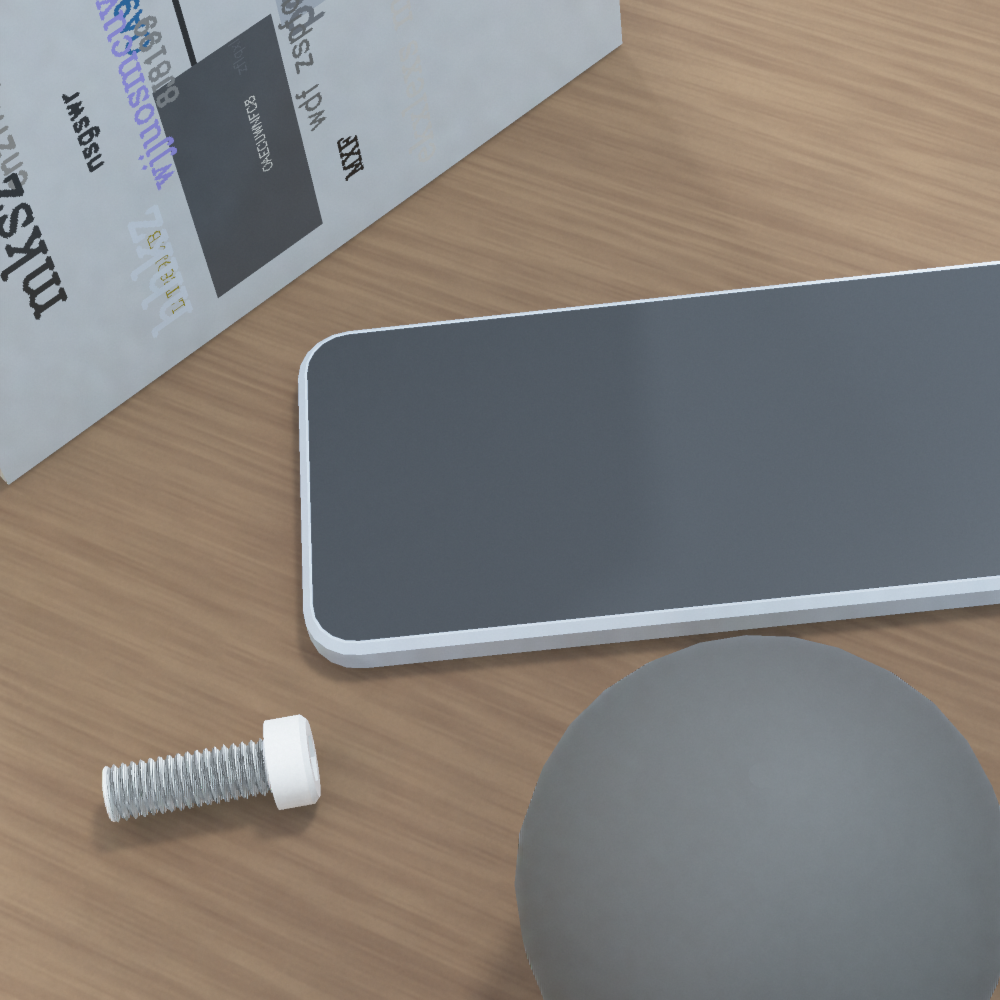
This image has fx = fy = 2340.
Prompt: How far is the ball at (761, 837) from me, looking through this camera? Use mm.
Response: About 316 mm from the camera.

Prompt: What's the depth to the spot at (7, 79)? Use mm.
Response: 380 mm, roughly.

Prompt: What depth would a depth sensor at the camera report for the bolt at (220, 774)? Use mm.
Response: Looks like 399 mm.

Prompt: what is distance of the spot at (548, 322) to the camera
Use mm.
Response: Depth: 446 mm.

